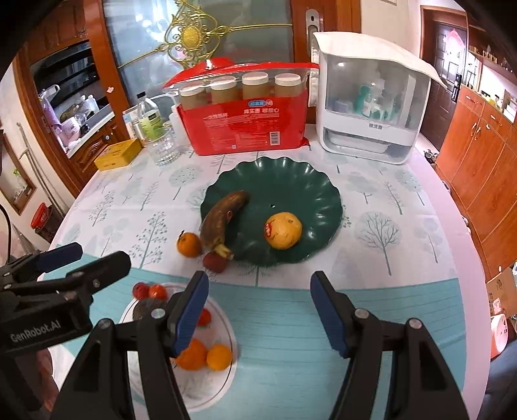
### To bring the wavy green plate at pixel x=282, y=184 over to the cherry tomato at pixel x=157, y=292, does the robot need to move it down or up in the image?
Down

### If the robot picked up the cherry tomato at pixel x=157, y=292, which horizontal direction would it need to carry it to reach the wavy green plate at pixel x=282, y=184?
Right

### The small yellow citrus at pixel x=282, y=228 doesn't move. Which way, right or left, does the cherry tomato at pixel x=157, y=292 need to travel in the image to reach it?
Right

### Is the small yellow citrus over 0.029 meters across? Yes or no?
Yes

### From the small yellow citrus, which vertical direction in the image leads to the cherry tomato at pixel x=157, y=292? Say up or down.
Down

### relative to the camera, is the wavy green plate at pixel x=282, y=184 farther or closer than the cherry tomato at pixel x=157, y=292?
Farther

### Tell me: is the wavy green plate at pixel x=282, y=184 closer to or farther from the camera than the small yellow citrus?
Farther

